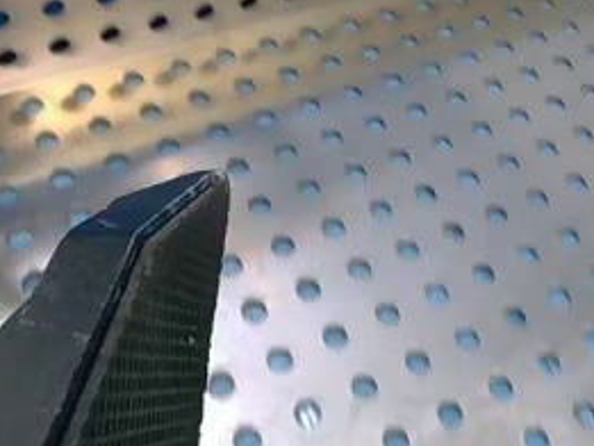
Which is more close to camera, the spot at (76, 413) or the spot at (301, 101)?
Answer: The spot at (76, 413) is the nearer one.
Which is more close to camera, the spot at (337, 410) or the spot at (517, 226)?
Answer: The spot at (337, 410) is the nearer one.
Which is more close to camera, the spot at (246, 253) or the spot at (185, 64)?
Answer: The spot at (246, 253) is the nearer one.
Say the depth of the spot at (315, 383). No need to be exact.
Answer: Its depth is about 208 millimeters.
